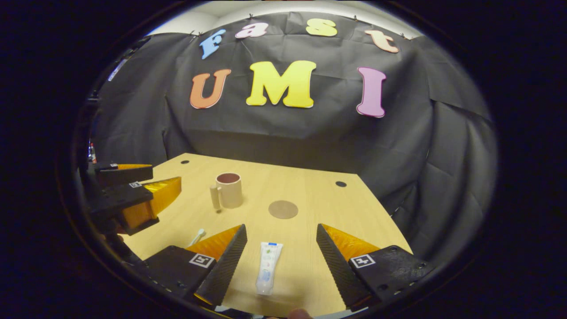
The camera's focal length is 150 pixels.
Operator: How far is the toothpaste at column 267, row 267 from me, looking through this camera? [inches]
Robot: 9.0 inches
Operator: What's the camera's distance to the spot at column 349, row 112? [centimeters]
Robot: 58.4 centimeters
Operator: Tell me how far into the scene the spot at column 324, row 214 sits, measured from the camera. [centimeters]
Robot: 41.1 centimeters
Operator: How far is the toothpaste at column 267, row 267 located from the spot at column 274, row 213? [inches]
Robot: 7.8 inches
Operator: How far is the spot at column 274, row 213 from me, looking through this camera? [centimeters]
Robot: 41.1 centimeters
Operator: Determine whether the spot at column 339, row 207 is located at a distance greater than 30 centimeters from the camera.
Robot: yes
